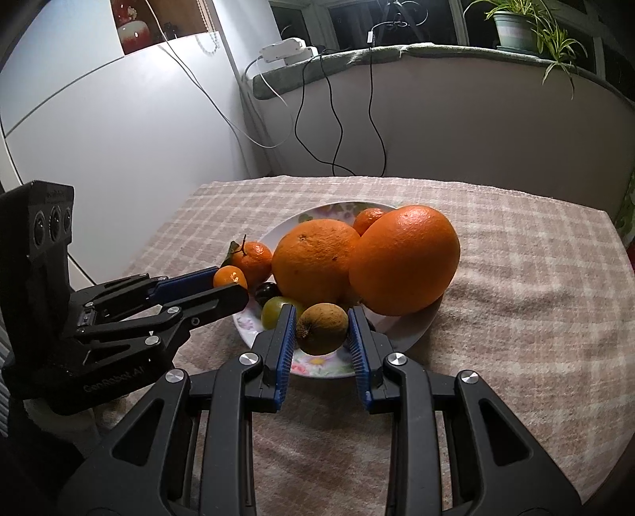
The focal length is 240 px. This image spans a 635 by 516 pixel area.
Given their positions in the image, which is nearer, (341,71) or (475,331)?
(475,331)

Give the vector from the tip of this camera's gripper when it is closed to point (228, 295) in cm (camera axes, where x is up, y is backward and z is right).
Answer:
(1.0, -0.3, -5.3)

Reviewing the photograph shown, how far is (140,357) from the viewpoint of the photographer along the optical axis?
0.237 ft

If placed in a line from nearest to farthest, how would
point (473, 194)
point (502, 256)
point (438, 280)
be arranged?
point (438, 280) < point (502, 256) < point (473, 194)

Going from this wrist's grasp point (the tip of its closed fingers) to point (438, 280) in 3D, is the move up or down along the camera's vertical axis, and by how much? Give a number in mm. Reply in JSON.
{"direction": "up", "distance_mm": 19}

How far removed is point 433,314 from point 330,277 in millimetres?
74

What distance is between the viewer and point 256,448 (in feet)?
0.419

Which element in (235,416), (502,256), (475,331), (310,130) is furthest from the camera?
(310,130)

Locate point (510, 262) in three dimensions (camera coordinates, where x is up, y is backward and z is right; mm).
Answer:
(-12, -182, 184)

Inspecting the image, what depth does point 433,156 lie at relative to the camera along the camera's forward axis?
53.1 centimetres

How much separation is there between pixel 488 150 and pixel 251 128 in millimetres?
670

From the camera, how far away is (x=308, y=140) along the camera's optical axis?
62.5 centimetres

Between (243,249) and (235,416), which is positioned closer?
(235,416)

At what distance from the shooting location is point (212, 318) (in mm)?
121

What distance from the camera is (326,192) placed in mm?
346

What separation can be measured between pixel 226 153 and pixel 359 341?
26.09 inches

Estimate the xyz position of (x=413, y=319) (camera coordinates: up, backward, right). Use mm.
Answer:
(-46, -149, 63)

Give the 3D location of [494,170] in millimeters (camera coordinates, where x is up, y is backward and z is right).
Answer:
(199, -471, 437)

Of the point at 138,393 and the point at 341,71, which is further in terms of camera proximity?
the point at 341,71

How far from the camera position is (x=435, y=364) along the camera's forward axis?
14.6cm

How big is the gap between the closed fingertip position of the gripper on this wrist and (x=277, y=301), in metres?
0.052

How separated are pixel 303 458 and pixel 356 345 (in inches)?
4.16

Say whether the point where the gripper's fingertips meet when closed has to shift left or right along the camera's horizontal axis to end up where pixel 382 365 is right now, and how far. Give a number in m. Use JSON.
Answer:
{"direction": "right", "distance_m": 0.021}

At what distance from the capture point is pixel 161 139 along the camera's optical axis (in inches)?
16.79

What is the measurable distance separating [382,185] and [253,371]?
1.001 feet

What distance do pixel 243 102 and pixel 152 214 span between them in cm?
42.9

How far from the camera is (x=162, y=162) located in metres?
0.443
